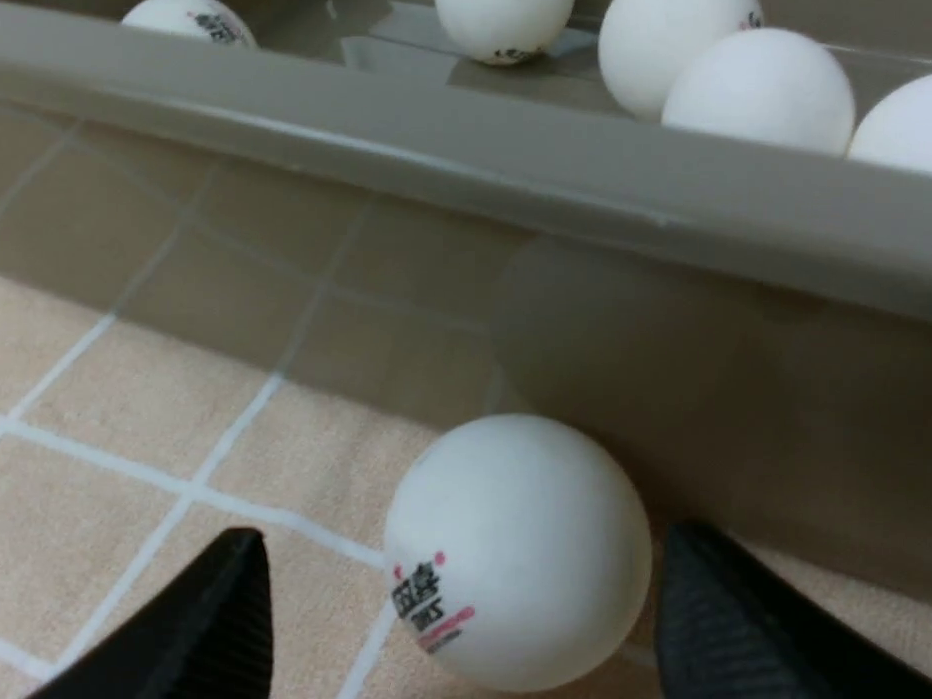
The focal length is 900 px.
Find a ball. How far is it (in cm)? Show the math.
Position in the image: (515, 525)
Opposite edges: (396, 492), (639, 613)
Size in pixels = √((639 − 396)² + (613 − 492)²) = 271 px
Actual size ≈ 3.9 cm
Depth = focal length × actual size / size in pixels = 900 × 3.9 / 271 = 13.0 cm
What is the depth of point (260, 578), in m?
0.113
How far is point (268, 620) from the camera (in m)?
0.118
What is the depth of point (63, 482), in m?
0.181
